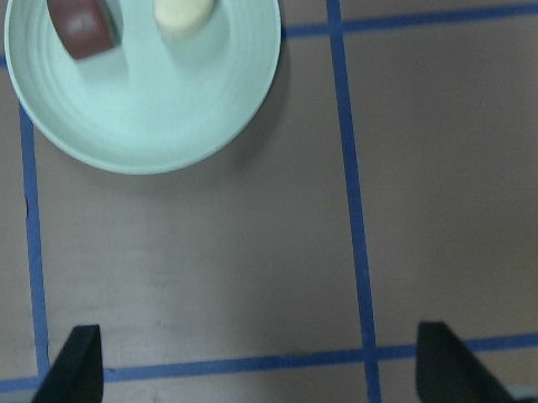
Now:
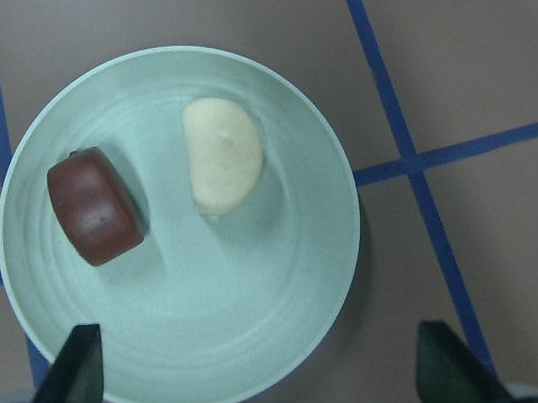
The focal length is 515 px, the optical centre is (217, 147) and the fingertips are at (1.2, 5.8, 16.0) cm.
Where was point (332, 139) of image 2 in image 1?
out of view
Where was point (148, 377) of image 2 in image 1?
[105, 148]
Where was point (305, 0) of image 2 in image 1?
out of view
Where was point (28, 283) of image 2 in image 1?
[25, 66]
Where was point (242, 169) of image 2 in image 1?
[194, 0]
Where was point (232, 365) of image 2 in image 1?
[165, 149]
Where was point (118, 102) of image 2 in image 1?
out of view
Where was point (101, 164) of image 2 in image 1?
out of view
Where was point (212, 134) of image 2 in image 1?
out of view
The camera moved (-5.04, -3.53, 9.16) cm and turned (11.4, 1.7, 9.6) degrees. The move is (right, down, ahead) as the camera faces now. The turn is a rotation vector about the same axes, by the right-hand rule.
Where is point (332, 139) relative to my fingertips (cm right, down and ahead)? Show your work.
Same point in image 1: out of view, so can't triangulate
Estimated depth ~ 29.0 cm
Right of the camera = (x - centre x) * depth / focal length = (332 - 217) * 29.0 / 515 = 6.5 cm
Down from the camera = (y - centre y) * depth / focal length = (139 - 147) * 29.0 / 515 = -0.5 cm
From the fingertips = (right, down, depth) - fingertips = (6.5, -0.5, 29.0) - (1.2, 5.8, 16.0) = (5.3, -6.3, 13.0) cm
Would closing now pinch that exact spot? no
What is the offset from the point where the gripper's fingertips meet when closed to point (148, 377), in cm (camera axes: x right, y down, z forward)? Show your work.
Same point in image 1: (105, 148)
Lens distortion: small
Corrected for the turn = (105, 148) rotated by (-11.4, -1.7, -9.6) degrees = (97, 273)
Shift in y = 273 - 377 = -104 px
Pixels from centre = 273 - 147 = 126 px
Depth = (focal length * move down - pixels from centre * move ahead) / shift = (515 * (-3.53) - 126 * 9.16) / (-104) = (-1817.95 - 1154.16) / (-104) = -2972.11 / (-104) = 28.6 cm
Right of the camera = (x - centre x) * depth / focal length = (148 - 217) * 28.6 / 515 = -3.8 cm
Down from the camera = (y - centre y) * depth / focal length = (377 - 147) * 28.6 / 515 = 12.8 cm
From the fingertips = (right, down, depth) - fingertips = (-3.8, 12.8, 28.6) - (1.2, 5.8, 16.0) = (-5.0, 7.0, 12.6) cm
Would closing now pinch that exact spot? no
